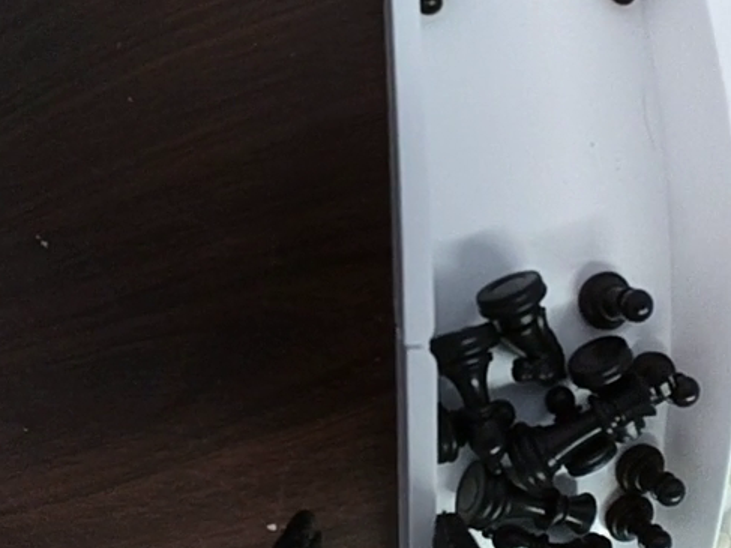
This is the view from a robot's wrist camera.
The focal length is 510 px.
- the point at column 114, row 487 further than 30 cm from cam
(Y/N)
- N.
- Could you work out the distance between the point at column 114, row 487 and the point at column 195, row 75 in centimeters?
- Somewhere around 13 cm.
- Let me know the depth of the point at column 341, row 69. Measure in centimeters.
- I'd estimate 13 cm.
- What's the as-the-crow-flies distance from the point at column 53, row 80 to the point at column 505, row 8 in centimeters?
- Roughly 14 cm in a straight line.
